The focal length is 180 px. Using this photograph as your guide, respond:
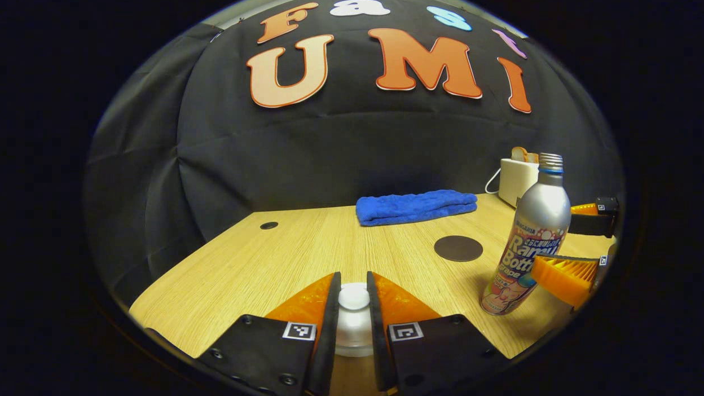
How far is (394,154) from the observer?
0.524 meters

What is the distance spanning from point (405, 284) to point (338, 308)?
0.168 metres

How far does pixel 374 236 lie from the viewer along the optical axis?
1.319ft

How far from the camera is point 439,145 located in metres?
0.489

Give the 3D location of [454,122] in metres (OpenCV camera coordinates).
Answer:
(0.313, -0.263, 0.444)

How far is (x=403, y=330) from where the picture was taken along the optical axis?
62 mm

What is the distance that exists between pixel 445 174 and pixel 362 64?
1.562 feet

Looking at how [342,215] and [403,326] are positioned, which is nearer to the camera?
[403,326]

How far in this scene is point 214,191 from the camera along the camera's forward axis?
0.549m

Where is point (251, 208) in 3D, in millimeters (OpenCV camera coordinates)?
(-397, 46, 633)

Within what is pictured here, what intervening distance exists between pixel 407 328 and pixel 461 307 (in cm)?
16.6

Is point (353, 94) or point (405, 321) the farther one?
point (353, 94)

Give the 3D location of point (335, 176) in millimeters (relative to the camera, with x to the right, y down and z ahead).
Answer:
(-53, -77, 573)

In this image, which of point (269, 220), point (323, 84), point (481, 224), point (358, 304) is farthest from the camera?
point (269, 220)

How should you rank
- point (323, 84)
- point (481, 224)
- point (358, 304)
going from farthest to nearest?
point (323, 84), point (481, 224), point (358, 304)

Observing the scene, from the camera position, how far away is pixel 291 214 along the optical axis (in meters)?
0.613

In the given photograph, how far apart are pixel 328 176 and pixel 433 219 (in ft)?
1.153

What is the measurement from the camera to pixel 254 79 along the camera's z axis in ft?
1.379

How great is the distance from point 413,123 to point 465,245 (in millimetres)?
402

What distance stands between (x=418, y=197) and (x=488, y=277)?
0.382m

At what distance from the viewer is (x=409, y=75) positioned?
1.309ft

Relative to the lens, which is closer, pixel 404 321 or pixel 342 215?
pixel 404 321

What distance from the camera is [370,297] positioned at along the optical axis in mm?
104
